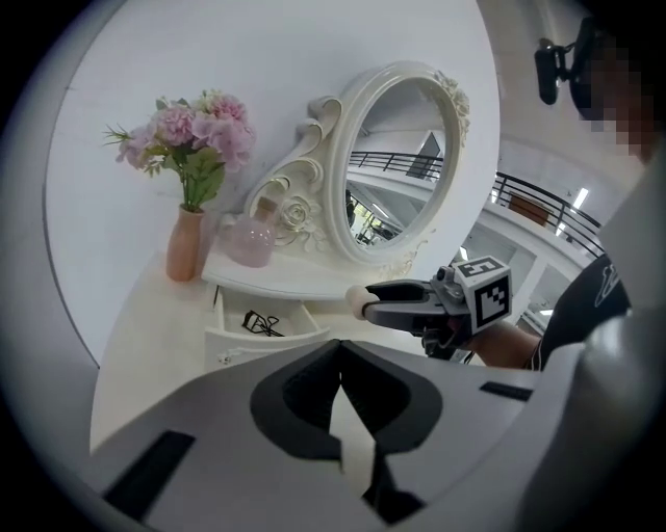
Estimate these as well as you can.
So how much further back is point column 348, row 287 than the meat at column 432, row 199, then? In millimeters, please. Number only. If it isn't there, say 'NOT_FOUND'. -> NOT_FOUND
Could you check if point column 238, row 243 is closer to the camera than 500 millimetres? Answer yes or no. -> Yes
Report the depth value at point column 199, row 218. In millimeters, please. Number only. -> 205
Where along the depth axis is the drawer at column 260, row 338, counting from the camera? In millimeters, please. Number only. If it isn't there, say 'NOT_FOUND'. -> 159
